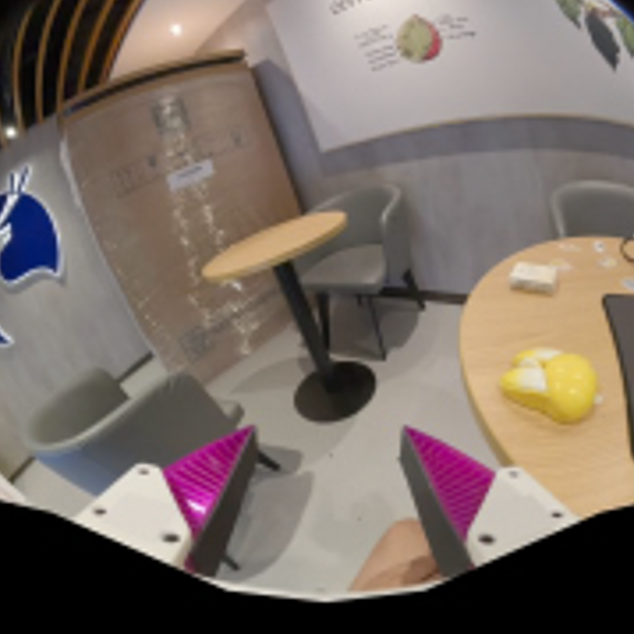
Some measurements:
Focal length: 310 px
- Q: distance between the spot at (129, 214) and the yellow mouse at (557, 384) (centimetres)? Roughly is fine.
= 175
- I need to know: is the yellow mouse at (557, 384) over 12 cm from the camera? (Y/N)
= Y
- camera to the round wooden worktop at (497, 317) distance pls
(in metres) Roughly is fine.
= 0.33
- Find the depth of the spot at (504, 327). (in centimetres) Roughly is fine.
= 31
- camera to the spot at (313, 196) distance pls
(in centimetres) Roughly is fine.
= 198
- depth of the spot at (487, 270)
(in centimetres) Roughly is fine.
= 146
